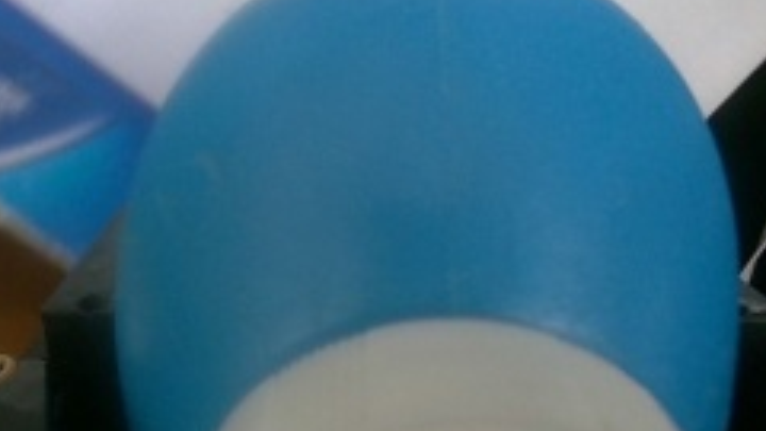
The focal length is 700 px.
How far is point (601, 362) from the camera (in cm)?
7.0
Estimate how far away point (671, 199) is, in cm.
7.9
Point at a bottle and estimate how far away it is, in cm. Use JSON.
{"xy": [429, 282], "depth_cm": 7.2}
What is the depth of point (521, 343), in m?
0.07
